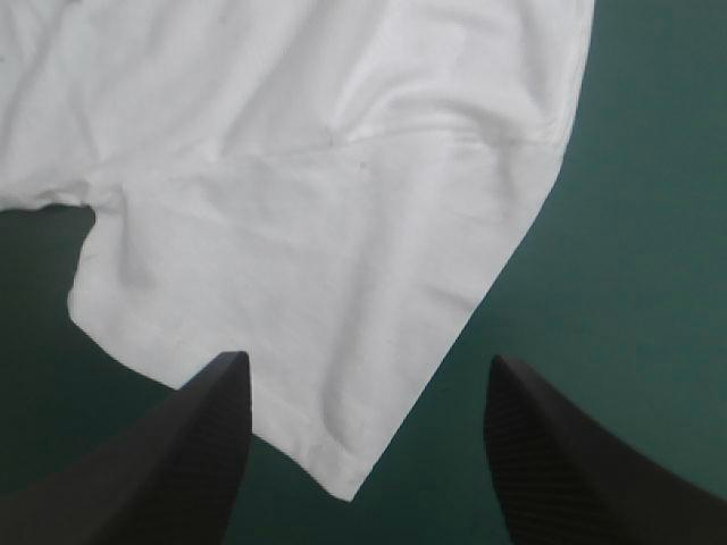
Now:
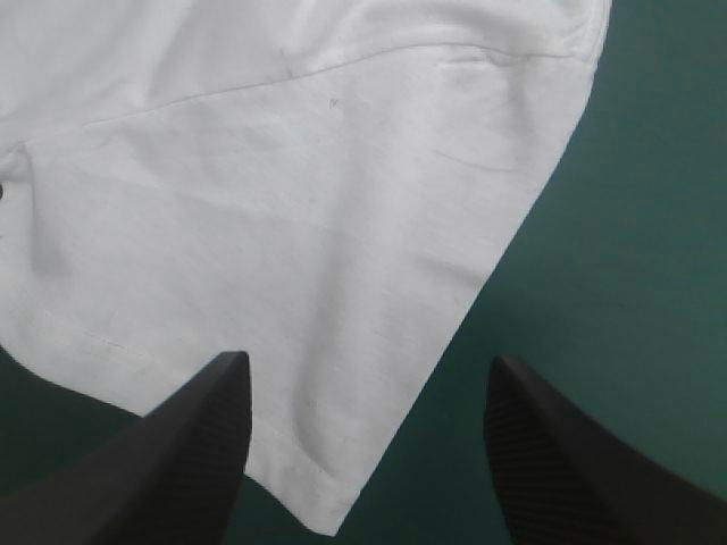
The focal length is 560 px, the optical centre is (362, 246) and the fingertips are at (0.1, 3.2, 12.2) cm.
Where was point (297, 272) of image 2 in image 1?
[328, 293]
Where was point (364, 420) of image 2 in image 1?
[377, 411]
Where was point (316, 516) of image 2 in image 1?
[337, 484]
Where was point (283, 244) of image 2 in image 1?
[319, 271]
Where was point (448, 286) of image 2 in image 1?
[447, 309]
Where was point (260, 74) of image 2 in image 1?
[308, 142]
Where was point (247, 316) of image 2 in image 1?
[287, 325]
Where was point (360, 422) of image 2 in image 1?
[374, 412]
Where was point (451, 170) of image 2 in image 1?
[452, 221]
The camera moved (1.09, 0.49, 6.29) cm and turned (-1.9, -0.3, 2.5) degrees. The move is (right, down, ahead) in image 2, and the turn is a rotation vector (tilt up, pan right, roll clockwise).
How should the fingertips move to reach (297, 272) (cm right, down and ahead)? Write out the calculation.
Match in image 1: (328, 293)
Lens distortion: small
With the camera's turn undone = (328, 293) rotated by (1.9, 0.3, -2.5) degrees = (333, 276)
Shift in x = 333 - 297 = 36 px
Pixels from centre = 333 - 362 = -29 px
Depth = (focal length * move right - pixels from centre * move ahead) / shift = (560 * 1.09 - (-29) * 6.29) / 36 = (610.4 - (-182.41)) / 36 = 792.81 / 36 = 22.0 cm
Right of the camera = (x - centre x) * depth / focal length = (297 - 362) * 22.0 / 560 = -2.6 cm
Down from the camera = (y - centre y) * depth / focal length = (272 - 246) * 22.0 / 560 = 1.0 cm
Offset = (right, down, depth) - fingertips = (-2.6, 1.0, 22.0) - (0.1, 3.2, 12.2) = (-2.7, -2.2, 9.8) cm
Is that point where the fingertips would close? no
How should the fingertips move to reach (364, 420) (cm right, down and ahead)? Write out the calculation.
Match in image 1: (377, 411)
Lens distortion: small
With the camera's turn undone = (377, 411) rotated by (1.9, 0.3, -2.5) degrees = (387, 390)
Shift in y = 390 - 420 = -30 px
Pixels from centre = 390 - 246 = 144 px
Depth = (focal length * move down - pixels from centre * move ahead) / shift = (560 * 0.49 - 144 * 6.29) / (-30) = (274.4 - 905.76) / (-30) = -631.36 / (-30) = 21.0 cm
Right of the camera = (x - centre x) * depth / focal length = (364 - 362) * 21.0 / 560 = 0.1 cm
Down from the camera = (y - centre y) * depth / focal length = (420 - 246) * 21.0 / 560 = 6.5 cm
Offset = (right, down, depth) - fingertips = (0.1, 6.5, 21.0) - (0.1, 3.2, 12.2) = (0.0, 3.3, 8.8) cm
Is that point where the fingertips would close? no
